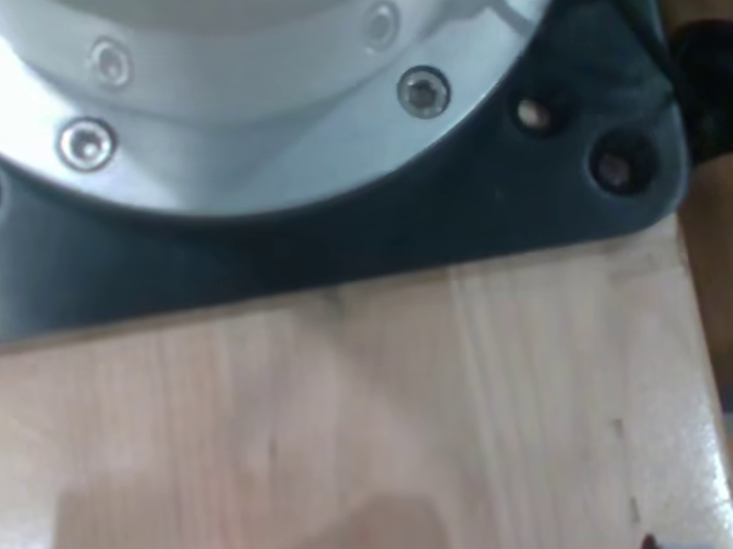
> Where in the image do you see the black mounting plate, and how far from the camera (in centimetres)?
(233, 262), 16 centimetres
